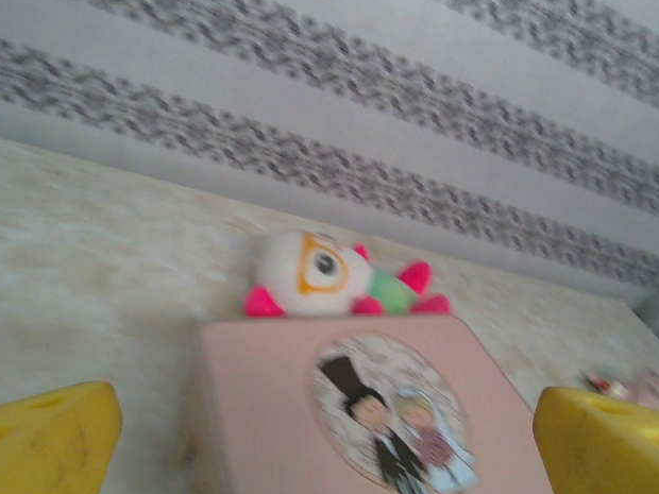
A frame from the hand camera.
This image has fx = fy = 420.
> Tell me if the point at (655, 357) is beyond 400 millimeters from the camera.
Yes
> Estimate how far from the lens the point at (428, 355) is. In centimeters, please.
I'd estimate 32.8 centimeters.
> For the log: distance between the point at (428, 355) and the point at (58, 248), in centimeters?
I get 34.4 centimeters.
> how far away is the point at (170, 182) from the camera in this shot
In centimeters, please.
The camera is 55.2 centimeters from the point at (170, 182).
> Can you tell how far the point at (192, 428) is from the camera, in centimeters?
About 25.9 centimeters.
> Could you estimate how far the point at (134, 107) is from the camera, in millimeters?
The point at (134, 107) sits about 495 millimeters away.
